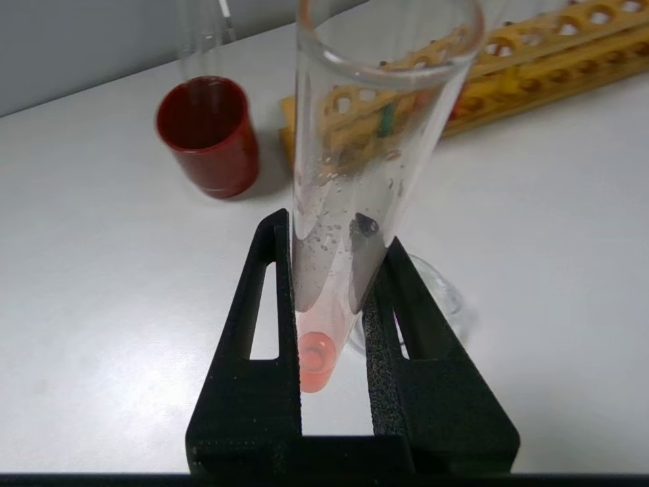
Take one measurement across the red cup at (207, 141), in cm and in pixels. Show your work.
True size ≈ 11.0 cm
Edge pixels: (193, 78), (220, 197)
Size in the image = √((220 − 193)² + (197 − 78)²) = 122 px
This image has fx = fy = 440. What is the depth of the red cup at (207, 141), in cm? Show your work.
Depth = focal length × true size ÷ size in the image = 440 × 11.0 ÷ 122 = 39.7 cm
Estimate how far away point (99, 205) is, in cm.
45.6
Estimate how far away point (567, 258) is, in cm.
37.1
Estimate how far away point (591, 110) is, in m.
0.424
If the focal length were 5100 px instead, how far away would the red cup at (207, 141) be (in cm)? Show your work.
Depth = focal length × true size ÷ size in the image = 5100 × 11.0 ÷ 122 = 459.8 cm
